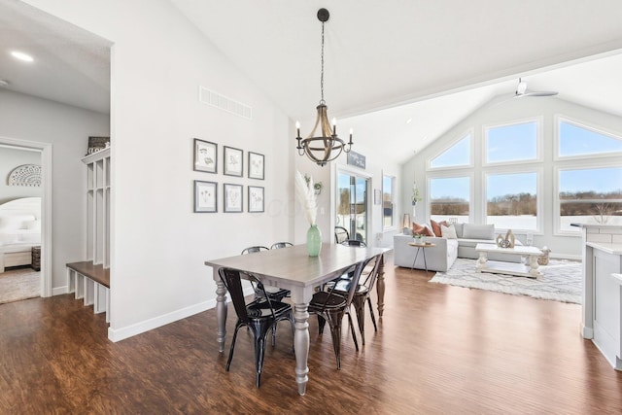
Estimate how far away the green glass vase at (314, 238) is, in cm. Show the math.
Opposite edges: (314, 224), (314, 257)
Physical size ≈ 32.5 cm
Size in the image = 257 - 224 = 33 px
Focal length ≈ 270 px
Depth = focal length · physical size / size in the image = 270 · 32.5 / 33 = 265.9 cm
